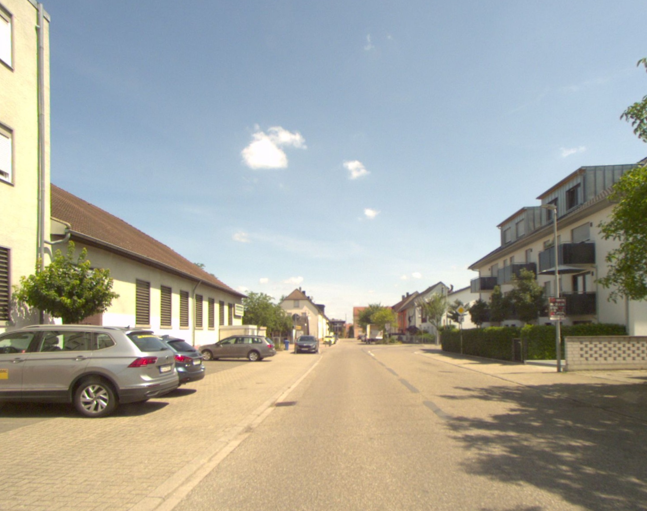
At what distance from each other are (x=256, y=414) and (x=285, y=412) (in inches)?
28.9

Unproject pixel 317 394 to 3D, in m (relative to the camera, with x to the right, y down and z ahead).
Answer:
(-0.21, 4.01, 11.41)

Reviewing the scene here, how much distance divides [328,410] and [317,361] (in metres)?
15.7

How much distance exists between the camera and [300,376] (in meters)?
15.3

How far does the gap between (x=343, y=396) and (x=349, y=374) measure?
5517 mm

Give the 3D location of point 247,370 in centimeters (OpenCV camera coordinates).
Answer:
(-355, 522, 1823)

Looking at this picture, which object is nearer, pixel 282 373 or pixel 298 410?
pixel 298 410

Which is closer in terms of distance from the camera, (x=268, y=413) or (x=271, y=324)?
(x=268, y=413)

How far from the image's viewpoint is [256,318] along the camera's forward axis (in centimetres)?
4368

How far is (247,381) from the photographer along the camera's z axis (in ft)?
46.2

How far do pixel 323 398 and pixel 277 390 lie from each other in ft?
6.99

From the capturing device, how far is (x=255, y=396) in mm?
10385

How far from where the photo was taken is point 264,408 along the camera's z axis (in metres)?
8.85

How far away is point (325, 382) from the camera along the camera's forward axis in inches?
524

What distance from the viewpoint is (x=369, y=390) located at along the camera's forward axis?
11.9 meters

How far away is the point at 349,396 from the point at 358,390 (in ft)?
4.15

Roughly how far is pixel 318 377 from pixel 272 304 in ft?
98.4

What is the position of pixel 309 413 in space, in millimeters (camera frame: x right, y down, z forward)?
(-316, 3297, 8171)

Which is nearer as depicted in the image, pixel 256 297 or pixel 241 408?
pixel 241 408

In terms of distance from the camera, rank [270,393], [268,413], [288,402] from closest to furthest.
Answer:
[268,413] → [288,402] → [270,393]

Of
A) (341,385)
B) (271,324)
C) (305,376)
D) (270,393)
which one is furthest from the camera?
(271,324)

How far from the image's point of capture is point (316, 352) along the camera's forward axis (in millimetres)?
32063

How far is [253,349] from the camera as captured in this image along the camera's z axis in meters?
22.9
